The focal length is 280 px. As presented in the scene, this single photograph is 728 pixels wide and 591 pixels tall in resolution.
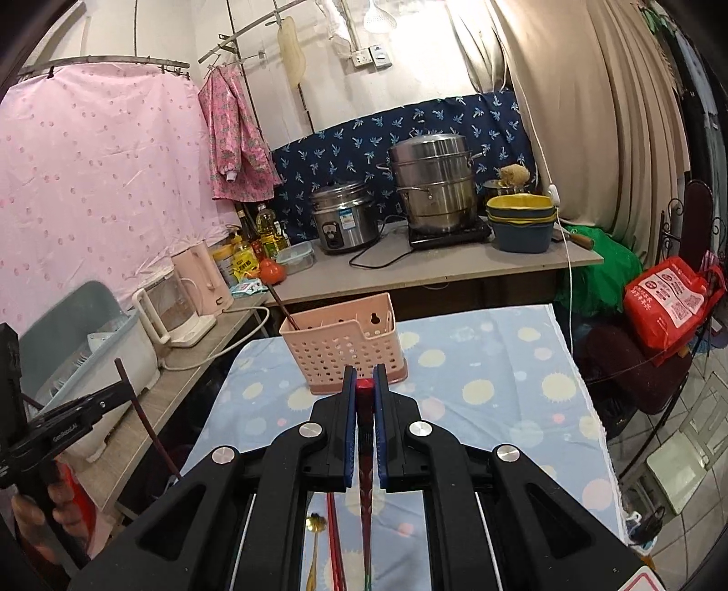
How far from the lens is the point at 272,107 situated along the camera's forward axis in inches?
44.53

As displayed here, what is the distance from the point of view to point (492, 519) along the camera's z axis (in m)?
0.05

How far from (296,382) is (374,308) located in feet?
0.75

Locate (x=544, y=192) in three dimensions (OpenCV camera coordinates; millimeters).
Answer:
(716, -452, 899)

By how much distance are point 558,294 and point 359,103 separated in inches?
46.39

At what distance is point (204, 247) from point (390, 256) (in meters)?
0.60

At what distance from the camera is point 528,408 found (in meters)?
0.34

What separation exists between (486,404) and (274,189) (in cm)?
132.7

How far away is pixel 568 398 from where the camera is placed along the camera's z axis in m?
0.33

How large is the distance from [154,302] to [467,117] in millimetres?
1334

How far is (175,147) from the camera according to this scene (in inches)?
34.34

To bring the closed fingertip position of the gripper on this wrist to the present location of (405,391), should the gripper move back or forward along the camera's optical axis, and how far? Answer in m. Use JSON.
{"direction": "forward", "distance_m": 0.329}

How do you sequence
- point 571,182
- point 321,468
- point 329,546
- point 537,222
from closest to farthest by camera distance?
point 321,468, point 329,546, point 537,222, point 571,182

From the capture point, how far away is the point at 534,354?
433 mm

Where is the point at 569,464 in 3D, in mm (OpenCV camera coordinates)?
(259, 202, 246)

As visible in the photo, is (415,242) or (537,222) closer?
(537,222)

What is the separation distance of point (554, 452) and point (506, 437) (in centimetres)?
7.5

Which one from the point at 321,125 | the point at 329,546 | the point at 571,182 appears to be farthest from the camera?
the point at 321,125

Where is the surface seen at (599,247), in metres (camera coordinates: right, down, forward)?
(0.850, -0.212, 0.753)

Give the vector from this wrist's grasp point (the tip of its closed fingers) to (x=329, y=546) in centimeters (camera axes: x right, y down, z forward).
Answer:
(-4.6, 25.7, 11.9)

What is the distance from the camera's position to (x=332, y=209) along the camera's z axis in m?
0.99

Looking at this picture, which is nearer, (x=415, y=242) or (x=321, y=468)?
(x=321, y=468)

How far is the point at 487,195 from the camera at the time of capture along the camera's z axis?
3.050 feet

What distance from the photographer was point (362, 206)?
1.01 metres

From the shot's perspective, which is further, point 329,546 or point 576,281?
point 576,281

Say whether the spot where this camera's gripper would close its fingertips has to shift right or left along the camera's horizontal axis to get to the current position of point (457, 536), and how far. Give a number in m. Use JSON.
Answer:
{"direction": "right", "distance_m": 0.016}

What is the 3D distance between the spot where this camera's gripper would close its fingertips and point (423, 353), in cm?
41.6
